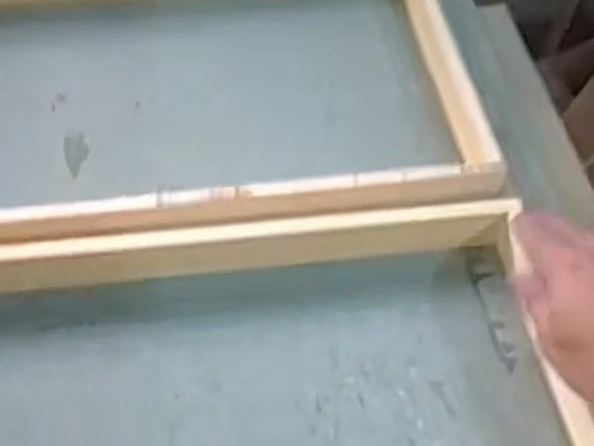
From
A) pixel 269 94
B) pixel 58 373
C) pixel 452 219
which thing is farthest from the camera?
pixel 269 94

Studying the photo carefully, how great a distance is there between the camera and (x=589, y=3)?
1268mm

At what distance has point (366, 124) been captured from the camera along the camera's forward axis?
659 mm

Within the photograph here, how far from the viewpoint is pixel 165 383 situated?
50.6 centimetres

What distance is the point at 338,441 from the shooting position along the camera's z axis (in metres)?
0.492

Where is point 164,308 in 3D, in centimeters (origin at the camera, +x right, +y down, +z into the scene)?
(-7.8, 5.0, 53.6)

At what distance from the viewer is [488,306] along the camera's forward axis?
0.554m

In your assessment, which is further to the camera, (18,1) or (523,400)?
(18,1)

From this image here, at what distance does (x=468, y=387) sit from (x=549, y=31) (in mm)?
950

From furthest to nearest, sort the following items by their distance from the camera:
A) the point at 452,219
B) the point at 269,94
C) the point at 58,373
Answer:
the point at 269,94, the point at 452,219, the point at 58,373

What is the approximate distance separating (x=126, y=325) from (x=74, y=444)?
3.01 inches

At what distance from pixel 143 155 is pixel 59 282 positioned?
0.119 metres

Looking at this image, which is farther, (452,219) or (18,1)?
(18,1)

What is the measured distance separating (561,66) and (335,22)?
0.557 meters

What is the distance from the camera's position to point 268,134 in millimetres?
650

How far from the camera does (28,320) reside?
52.1 centimetres

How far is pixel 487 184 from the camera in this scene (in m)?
0.581

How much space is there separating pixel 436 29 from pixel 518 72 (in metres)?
0.074

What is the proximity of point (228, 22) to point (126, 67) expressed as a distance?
0.099 m

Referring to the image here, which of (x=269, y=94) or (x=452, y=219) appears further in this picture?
(x=269, y=94)

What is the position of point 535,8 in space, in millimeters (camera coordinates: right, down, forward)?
(363, -327, 1432)

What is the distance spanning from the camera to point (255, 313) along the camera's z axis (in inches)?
21.14

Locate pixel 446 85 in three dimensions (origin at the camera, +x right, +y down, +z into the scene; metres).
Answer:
(0.105, -0.096, 0.655)
